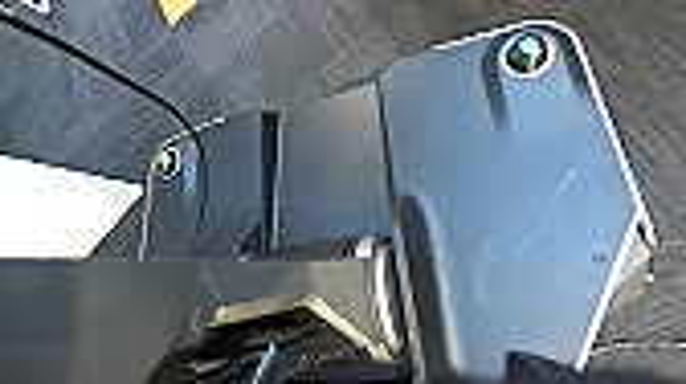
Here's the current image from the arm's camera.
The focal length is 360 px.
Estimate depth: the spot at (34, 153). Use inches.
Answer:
47.9 inches
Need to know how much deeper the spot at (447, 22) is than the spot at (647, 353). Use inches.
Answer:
8.1 inches
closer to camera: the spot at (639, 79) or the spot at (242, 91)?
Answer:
The spot at (639, 79)
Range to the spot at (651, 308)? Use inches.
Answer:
20.2 inches
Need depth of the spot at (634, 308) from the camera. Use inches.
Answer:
20.7 inches
